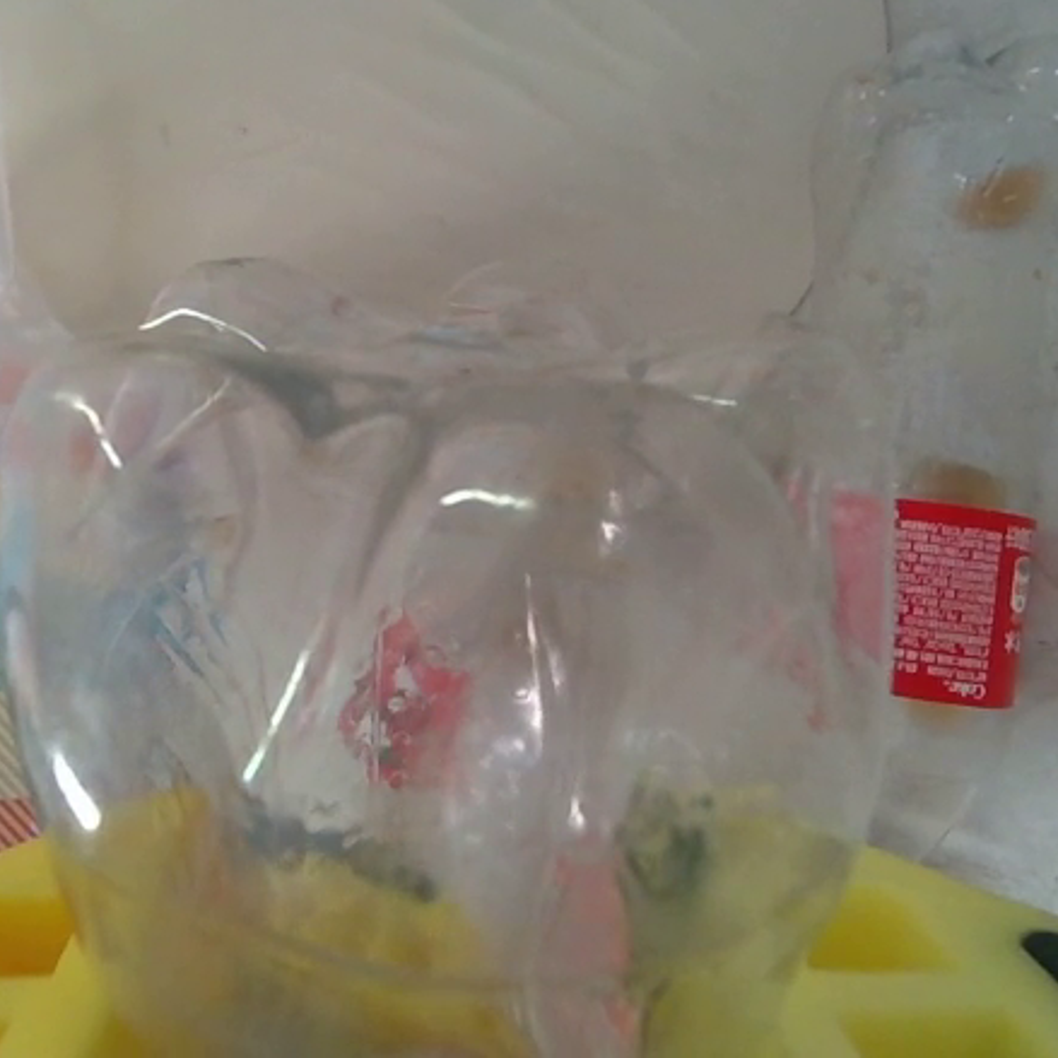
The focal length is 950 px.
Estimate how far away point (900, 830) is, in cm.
26.3
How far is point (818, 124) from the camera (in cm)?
27.7
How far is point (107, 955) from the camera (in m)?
0.06
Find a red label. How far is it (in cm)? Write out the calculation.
Location: (965, 557)
Edges: (946, 701), (968, 507)
Size in the image = √((968 − 946)² + (701 − 507)²) = 195 px
Physical size ≈ 4.5 cm
Depth = focal length × physical size ÷ size in the image = 950 × 4.5 ÷ 195 = 21.9 cm
